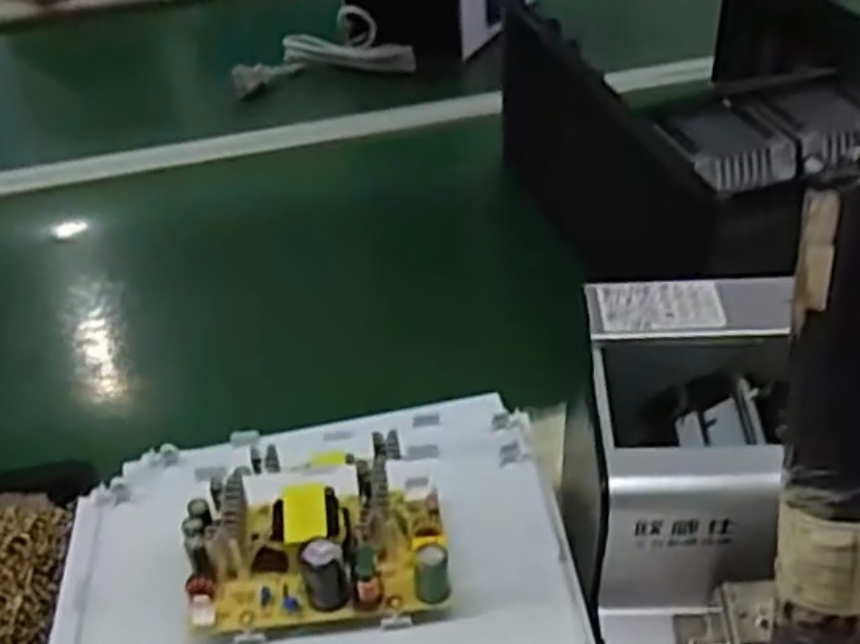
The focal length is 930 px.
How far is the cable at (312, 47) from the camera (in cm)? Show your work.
Edges: (231, 76), (412, 47)
True size ≈ 18.8 cm
Apparent size = √((412 − 231)² + (76 − 47)²) = 183 px
Depth = focal length × true size ÷ apparent size = 930 × 18.8 ÷ 183 = 95.5 cm
